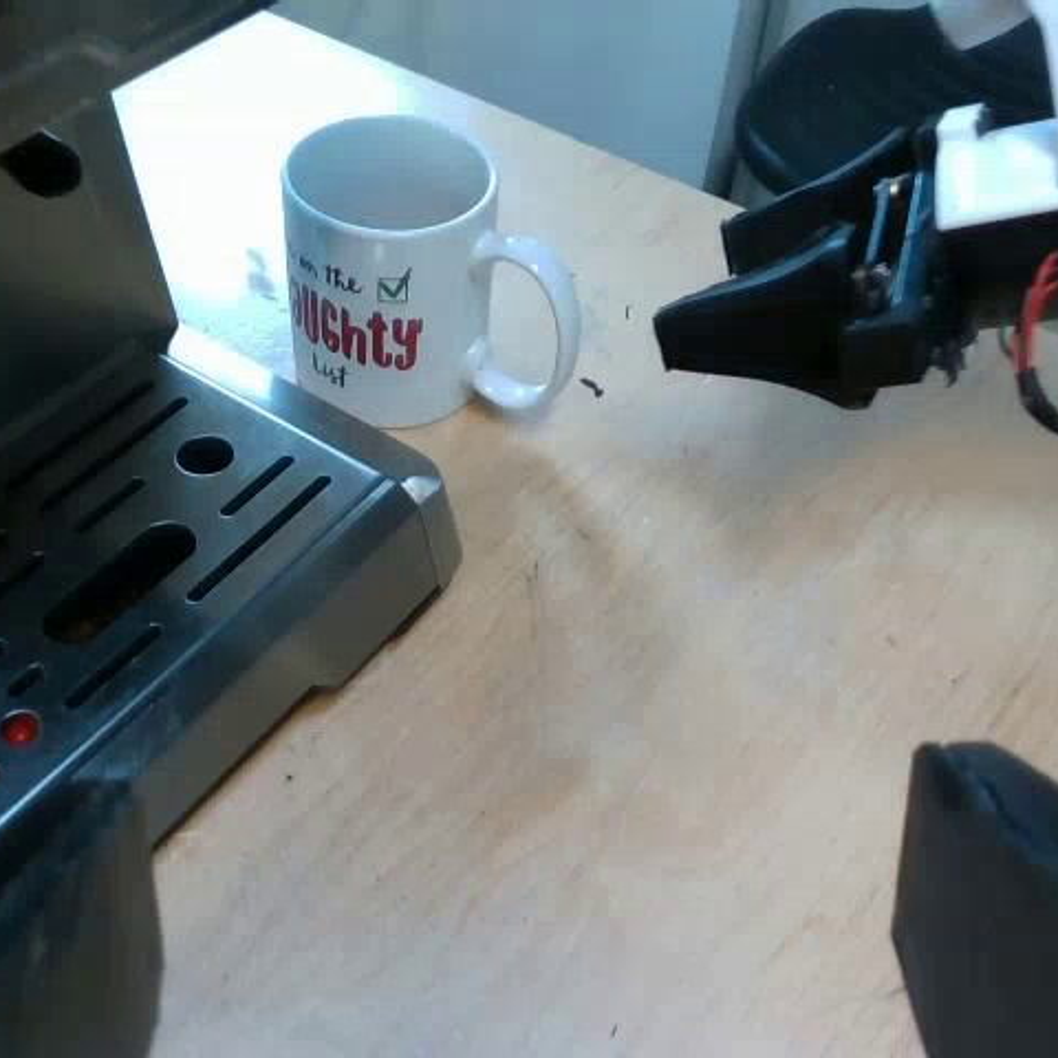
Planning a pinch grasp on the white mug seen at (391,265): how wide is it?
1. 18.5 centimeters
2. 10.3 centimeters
2

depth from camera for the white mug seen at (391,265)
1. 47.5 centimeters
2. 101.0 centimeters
1

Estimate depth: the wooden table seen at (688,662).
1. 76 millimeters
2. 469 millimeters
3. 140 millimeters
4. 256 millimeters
2

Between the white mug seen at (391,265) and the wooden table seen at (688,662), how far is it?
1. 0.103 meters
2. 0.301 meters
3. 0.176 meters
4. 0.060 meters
3

